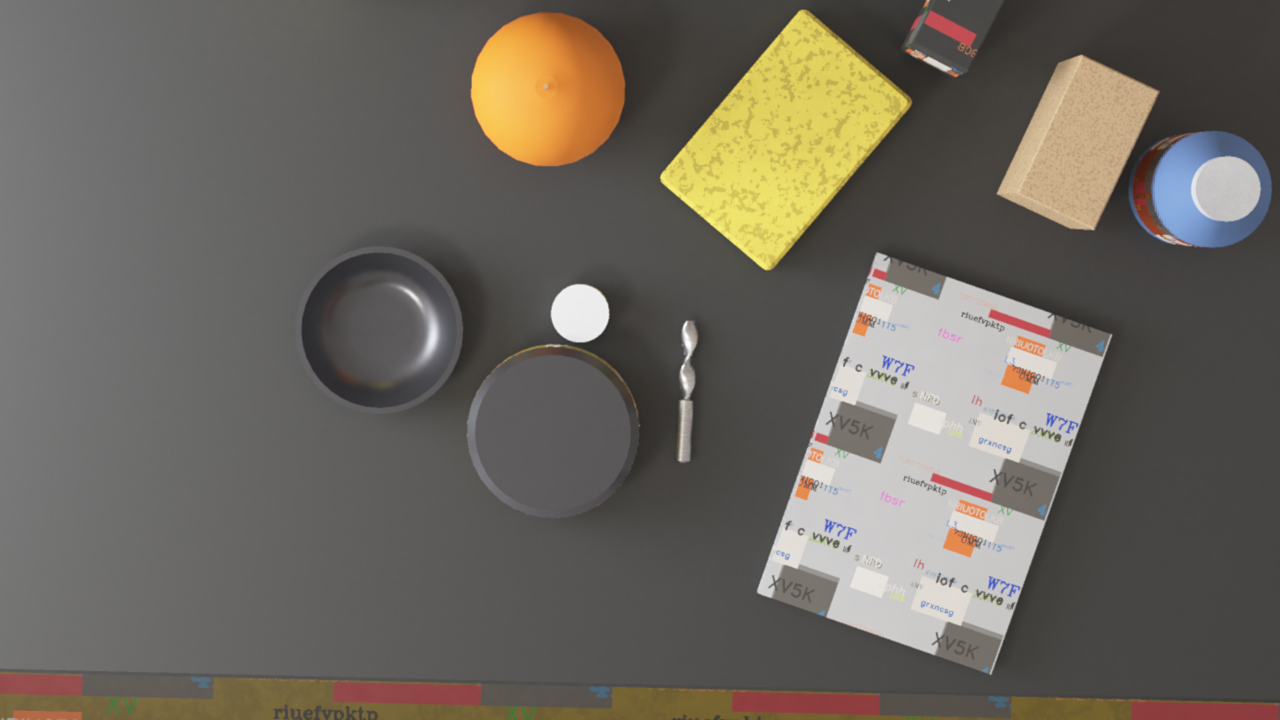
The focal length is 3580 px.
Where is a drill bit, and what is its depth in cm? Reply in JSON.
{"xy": [686, 391], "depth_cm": 179.2}
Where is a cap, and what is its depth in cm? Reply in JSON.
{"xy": [580, 313], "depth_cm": 177.7}
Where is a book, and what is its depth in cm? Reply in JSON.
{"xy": [934, 463], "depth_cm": 178.9}
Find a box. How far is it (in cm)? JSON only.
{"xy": [1078, 142], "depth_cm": 169.4}
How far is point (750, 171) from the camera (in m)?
1.77
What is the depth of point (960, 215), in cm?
179.5
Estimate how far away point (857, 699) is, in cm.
274.3
